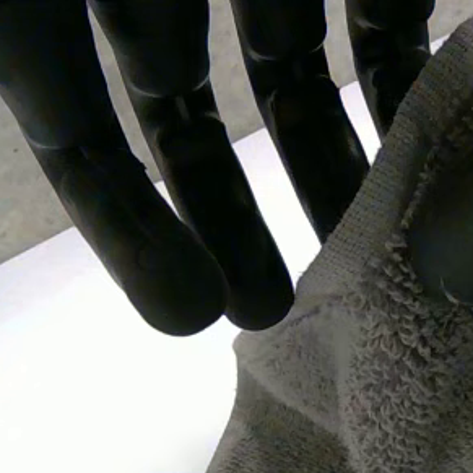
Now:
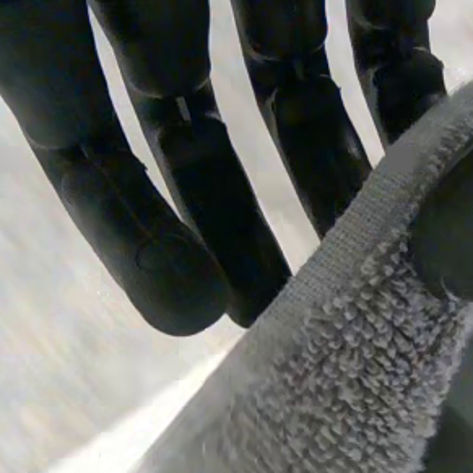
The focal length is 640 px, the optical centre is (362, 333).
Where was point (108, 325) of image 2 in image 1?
out of view
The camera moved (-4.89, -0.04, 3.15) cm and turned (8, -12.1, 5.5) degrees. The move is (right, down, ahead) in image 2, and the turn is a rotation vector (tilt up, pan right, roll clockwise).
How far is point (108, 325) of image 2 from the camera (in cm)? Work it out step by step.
Same point in image 1: out of view, so can't triangulate
Estimated depth ~ 62.0 cm
